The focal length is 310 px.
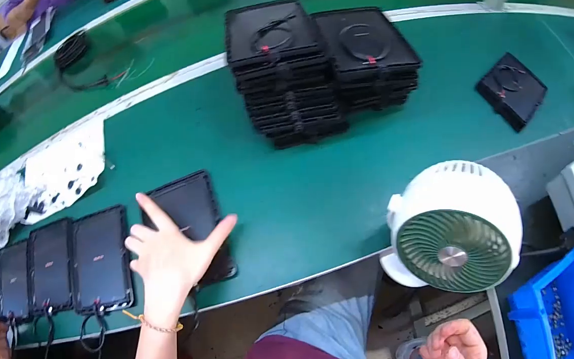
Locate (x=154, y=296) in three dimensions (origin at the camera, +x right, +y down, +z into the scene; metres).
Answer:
(-0.144, 0.128, 0.302)

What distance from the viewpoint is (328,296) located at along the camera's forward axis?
55.8 cm

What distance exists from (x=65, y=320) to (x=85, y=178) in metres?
0.259

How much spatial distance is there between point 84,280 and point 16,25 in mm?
1329

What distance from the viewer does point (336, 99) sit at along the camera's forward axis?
1.302 ft

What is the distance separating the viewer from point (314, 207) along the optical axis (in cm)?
43.6

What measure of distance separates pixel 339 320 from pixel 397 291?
26.09 inches

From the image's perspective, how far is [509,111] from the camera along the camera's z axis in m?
0.458

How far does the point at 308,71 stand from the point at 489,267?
0.304 metres

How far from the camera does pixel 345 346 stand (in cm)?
48.0

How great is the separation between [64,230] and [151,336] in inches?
12.15

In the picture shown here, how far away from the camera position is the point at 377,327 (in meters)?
1.061

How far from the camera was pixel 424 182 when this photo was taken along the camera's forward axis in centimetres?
30.3

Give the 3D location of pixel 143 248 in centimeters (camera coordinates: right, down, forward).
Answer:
(-17.9, 8.4, 35.1)

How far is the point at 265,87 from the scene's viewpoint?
0.388 metres

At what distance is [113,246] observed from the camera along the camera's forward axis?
419 mm

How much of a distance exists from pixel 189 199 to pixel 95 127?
292mm

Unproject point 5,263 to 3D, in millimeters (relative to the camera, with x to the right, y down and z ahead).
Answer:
(-581, 160, 429)
